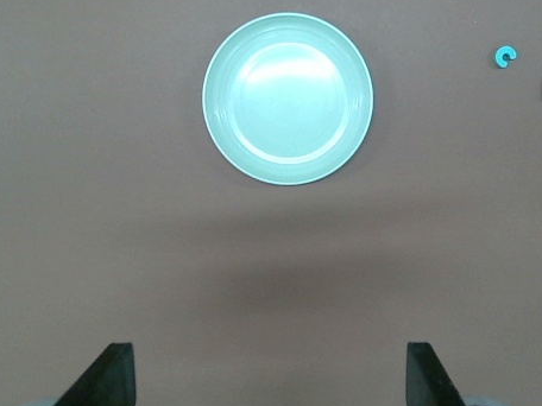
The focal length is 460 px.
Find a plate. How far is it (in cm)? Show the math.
Pixel: (288, 93)
Edge pixels: (287, 13), (287, 184)
Apparent size = 184 - 13 = 171 px
Real size ~ 19.7 cm
Distance = focal length * real size / apparent size = 460 * 19.7 / 171 = 53.0 cm
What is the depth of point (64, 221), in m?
0.58
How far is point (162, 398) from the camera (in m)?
0.62
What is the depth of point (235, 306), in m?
0.60
